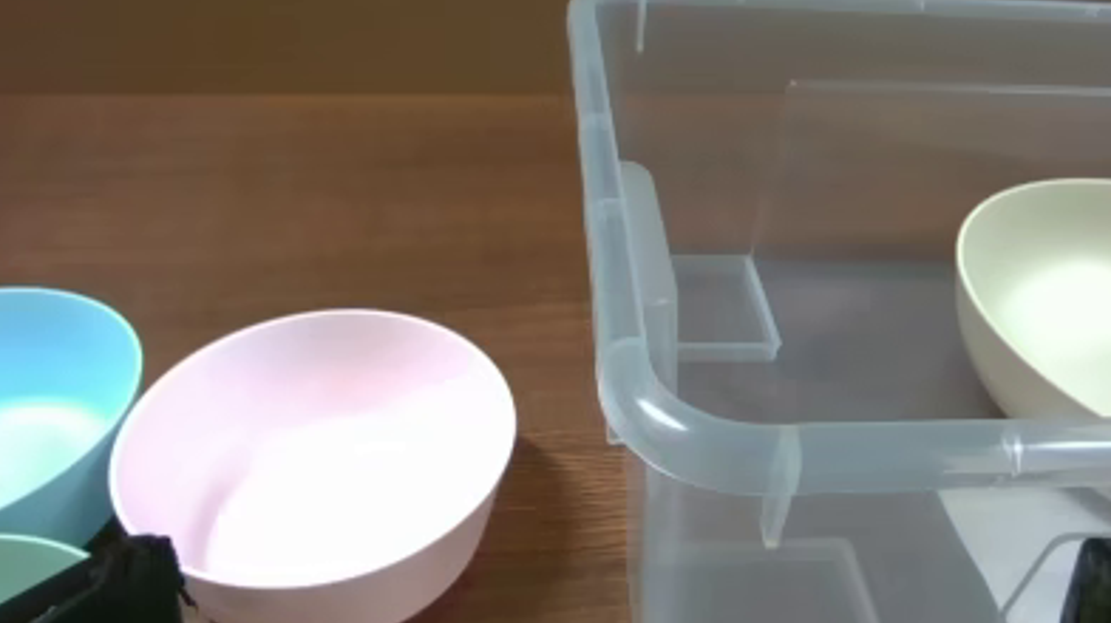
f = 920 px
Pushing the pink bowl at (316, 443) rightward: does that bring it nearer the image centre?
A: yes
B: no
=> A: yes
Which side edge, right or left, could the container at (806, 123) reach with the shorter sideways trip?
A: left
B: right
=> B: right
